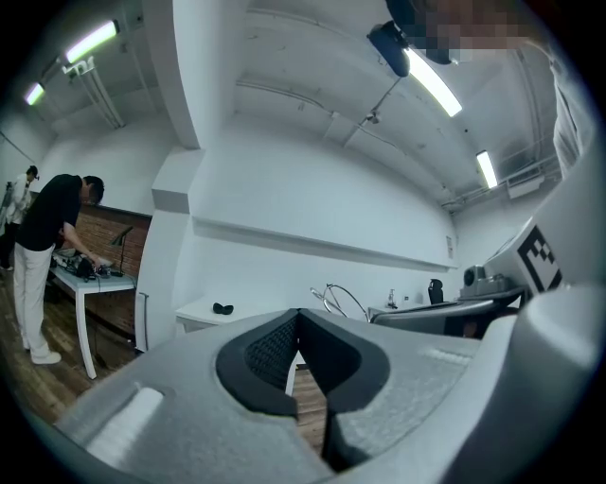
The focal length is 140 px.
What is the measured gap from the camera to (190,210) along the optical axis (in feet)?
3.634

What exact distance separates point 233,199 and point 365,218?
1.582 metres

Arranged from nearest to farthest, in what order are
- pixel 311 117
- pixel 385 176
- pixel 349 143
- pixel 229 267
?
pixel 229 267 < pixel 311 117 < pixel 349 143 < pixel 385 176

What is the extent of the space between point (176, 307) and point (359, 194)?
2.430 m

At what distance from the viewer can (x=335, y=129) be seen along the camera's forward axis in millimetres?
1754

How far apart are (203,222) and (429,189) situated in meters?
4.197

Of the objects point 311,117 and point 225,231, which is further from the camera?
point 311,117

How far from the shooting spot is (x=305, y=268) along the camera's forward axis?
153.7 cm

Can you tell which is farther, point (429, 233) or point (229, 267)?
point (429, 233)

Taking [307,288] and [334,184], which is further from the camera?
[334,184]

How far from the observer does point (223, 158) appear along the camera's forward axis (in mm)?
1338

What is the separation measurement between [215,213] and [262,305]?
1.009 m

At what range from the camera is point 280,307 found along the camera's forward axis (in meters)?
1.373

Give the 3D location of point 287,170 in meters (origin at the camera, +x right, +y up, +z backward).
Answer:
(-0.173, 0.809, -1.552)

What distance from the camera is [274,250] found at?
147.3 cm

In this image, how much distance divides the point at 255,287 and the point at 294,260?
491mm

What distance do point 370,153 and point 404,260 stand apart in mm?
1879

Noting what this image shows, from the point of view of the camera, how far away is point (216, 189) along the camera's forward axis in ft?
4.106

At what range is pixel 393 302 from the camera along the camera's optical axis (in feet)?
5.451

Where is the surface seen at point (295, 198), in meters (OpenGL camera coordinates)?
(-0.070, 0.458, -1.508)

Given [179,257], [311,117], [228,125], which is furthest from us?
[311,117]

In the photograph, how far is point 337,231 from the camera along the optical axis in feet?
5.175

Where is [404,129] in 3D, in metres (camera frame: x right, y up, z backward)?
(1.571, 1.713, -1.576)
